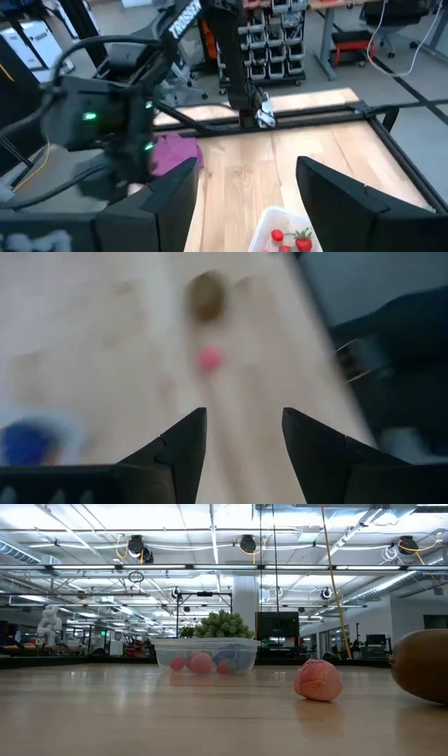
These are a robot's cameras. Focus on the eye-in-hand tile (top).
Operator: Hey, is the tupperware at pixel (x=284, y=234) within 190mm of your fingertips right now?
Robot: No
